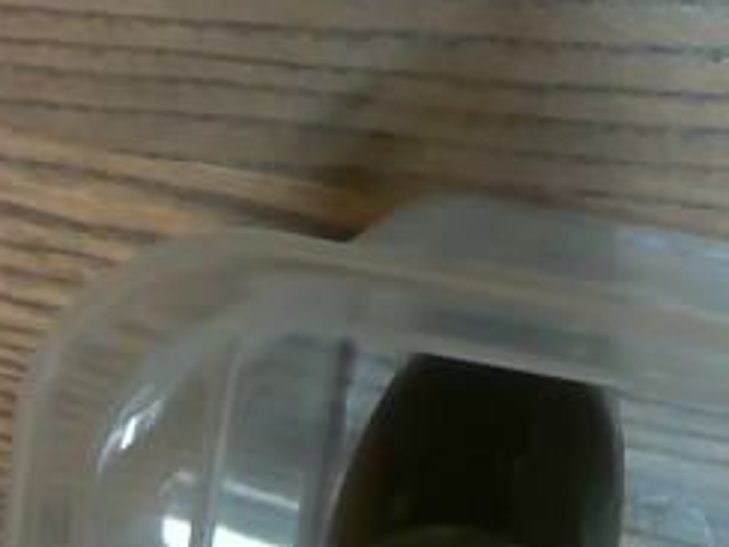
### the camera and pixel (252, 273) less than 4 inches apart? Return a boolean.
false

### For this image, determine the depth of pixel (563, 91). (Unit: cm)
About 16.5 centimetres.

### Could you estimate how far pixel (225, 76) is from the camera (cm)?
About 17.5 centimetres from the camera.

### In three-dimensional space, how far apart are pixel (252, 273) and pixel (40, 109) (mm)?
The distance is about 47 millimetres.

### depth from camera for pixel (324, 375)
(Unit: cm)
Maybe 18.4 centimetres.

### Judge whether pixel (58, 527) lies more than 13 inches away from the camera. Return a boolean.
false

